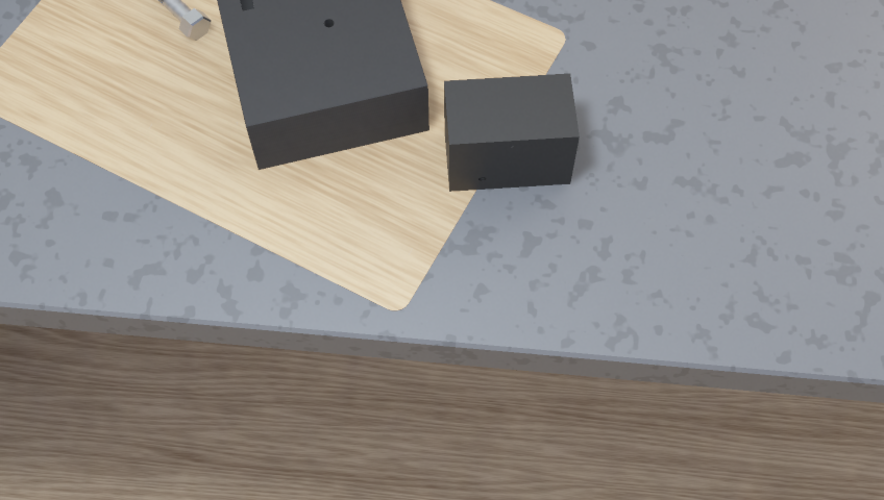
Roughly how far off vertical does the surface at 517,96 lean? 90°
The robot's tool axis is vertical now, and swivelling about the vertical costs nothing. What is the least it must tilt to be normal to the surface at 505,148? 90°
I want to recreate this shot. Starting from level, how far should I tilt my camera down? 64°
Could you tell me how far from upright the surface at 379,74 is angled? 90°
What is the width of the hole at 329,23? 0.6 centimeters
